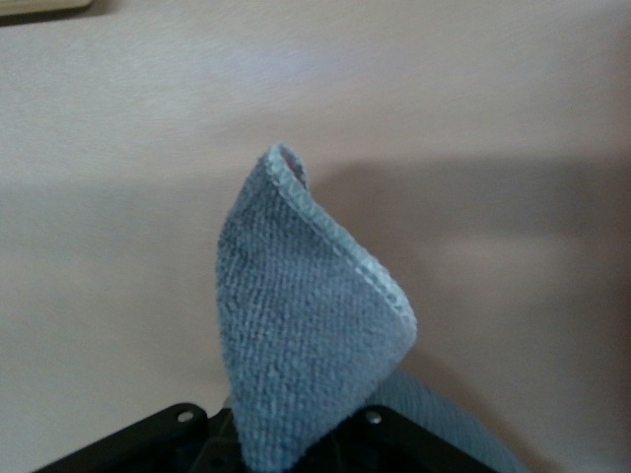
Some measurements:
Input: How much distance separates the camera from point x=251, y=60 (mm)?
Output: 134 millimetres
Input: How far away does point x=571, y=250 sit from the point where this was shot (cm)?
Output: 14.1 centimetres
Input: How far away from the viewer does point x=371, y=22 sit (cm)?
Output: 12.8 centimetres
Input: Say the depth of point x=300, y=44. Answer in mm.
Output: 131 millimetres
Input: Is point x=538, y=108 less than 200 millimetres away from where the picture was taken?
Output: Yep
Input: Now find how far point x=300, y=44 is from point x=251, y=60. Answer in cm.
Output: 1.8 centimetres
